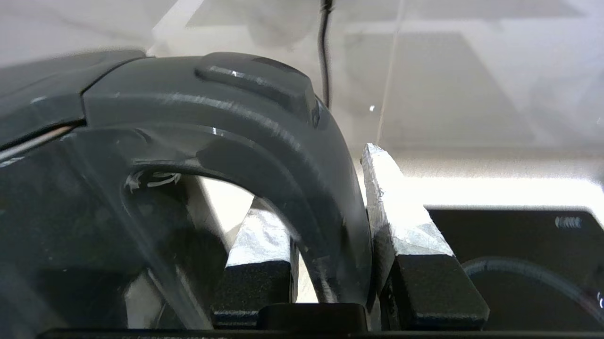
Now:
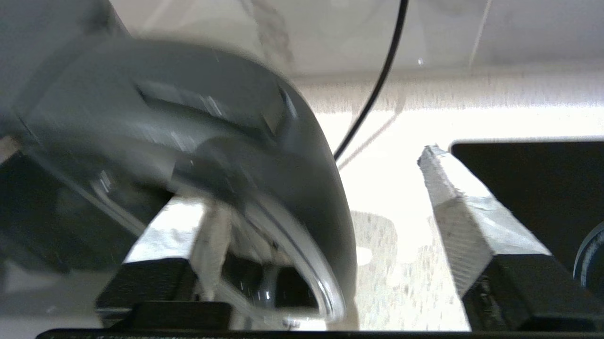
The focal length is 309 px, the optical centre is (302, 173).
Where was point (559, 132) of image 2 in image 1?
[439, 200]
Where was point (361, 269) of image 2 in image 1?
hidden
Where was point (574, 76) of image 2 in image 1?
[447, 159]
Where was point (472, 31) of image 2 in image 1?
[373, 128]
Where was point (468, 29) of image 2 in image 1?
[370, 127]
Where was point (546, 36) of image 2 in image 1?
[422, 134]
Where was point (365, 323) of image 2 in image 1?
out of view
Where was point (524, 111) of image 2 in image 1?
[416, 183]
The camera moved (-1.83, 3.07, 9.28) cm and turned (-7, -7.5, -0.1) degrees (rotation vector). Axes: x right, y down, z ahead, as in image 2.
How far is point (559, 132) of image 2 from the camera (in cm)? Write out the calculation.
Match in image 1: (439, 200)
Lens distortion: small
Without the rotation = (439, 200) rotated by (7, 7.5, 0.1) degrees = (490, 163)
Parallax in x = 490 - 559 = -69 px
Pixels from centre = 490 - 302 = 188 px
Depth = (focal length × move right - pixels from centre × move ahead) / parallax = (309 × (-1.83) - 188 × 9.28) / (-69) = (-565.47 - 1744.64) / (-69) = -2310.11 / (-69) = 33.5 cm
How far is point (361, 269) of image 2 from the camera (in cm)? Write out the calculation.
Match in image 1: hidden, so can't triangulate
Estimated depth ≈ 27.6 cm
